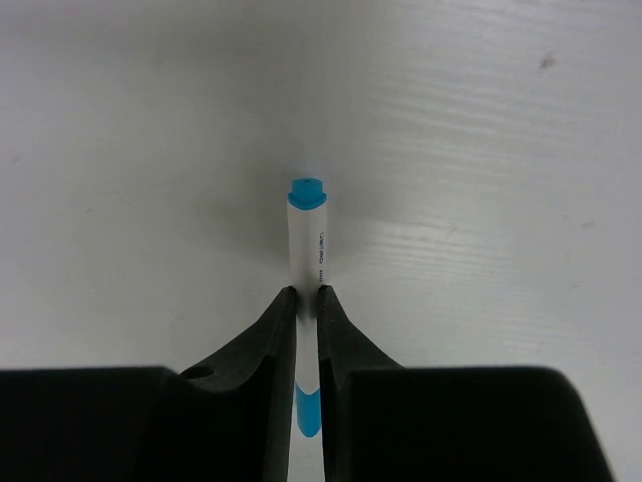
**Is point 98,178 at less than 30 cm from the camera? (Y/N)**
Y.

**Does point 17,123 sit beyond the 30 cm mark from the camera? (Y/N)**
N.

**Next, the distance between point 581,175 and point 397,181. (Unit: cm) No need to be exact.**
6

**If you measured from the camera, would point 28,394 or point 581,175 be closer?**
point 28,394

